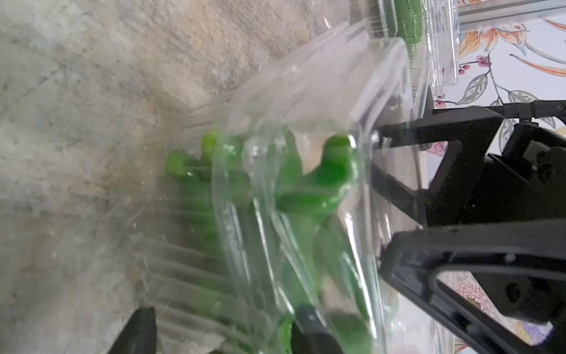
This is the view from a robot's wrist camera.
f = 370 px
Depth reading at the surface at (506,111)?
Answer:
59.9 centimeters
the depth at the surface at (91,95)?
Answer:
10.3 centimeters
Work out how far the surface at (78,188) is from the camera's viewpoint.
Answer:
10.2 centimeters
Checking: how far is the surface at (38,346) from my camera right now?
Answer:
9.6 centimeters
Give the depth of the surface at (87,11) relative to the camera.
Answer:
10.0 centimeters
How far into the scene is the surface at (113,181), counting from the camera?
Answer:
11.3 centimeters
